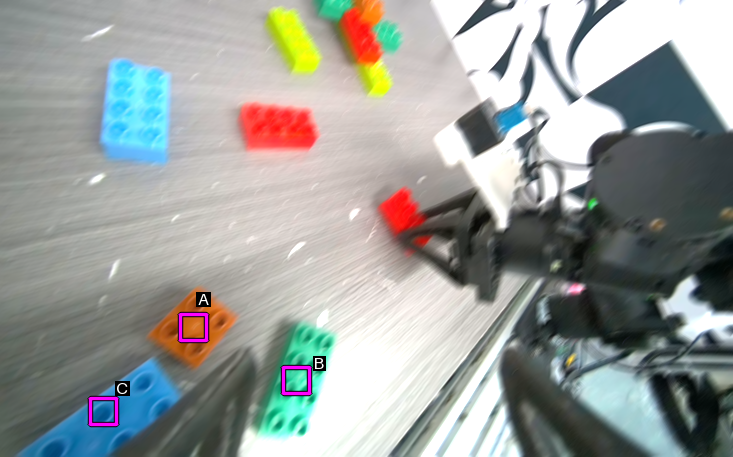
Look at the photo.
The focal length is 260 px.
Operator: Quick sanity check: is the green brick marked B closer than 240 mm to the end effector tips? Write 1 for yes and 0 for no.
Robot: 1
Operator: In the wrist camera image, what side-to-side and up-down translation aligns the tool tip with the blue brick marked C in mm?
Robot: Left 126 mm and down 41 mm
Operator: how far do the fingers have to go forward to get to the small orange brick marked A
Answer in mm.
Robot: 46 mm
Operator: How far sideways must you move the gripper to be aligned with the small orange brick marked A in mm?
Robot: Left 106 mm
